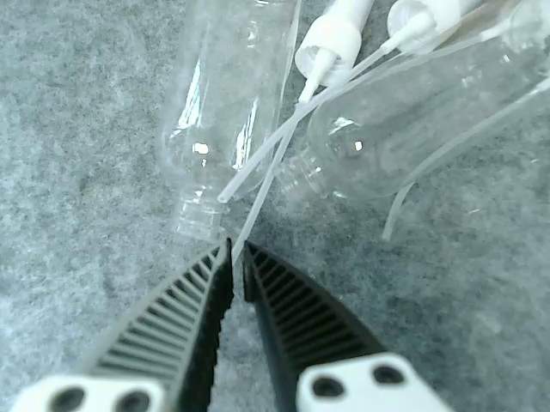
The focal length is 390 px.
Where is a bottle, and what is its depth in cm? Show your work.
Location: (220, 112)
Opposite edges: (166, 100), (276, 125)
Size in the image = √((276 - 166)² + (125 - 100)²) = 113 px
Physical size ≈ 5.2 cm
Depth = focal length × physical size / size in the image = 390 × 5.2 / 113 = 17.9 cm
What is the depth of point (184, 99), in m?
0.177
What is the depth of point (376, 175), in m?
0.162
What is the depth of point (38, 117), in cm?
17.8
